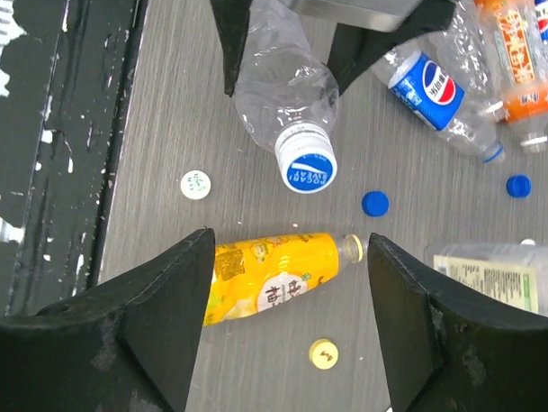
Of the left or right border of the picture, which does the plain blue cap near x=374, y=204 sit nearer to?
Answer: Right.
Were both items moved onto the same ray from the camera without changing their distances, which would be the occluded one, the white cap near x=306, y=159 or the plain blue cap near x=374, y=204?
Answer: The plain blue cap.
If the items were listed from top to bottom as they appear in the image, would the small yellow cap near x=324, y=353 come after the white cap near x=306, y=159?
Answer: Yes.
To make the white cap near x=306, y=159 as far from the camera as the plain blue cap near x=374, y=204, which way would the white cap near x=306, y=159 need to move, toward the camera or away from the camera?
Answer: Away from the camera.
If the plain blue cap near x=374, y=204 were pushed farther away from the gripper in the camera view, which side of the gripper would it end up on, left or right?
Answer: Right.
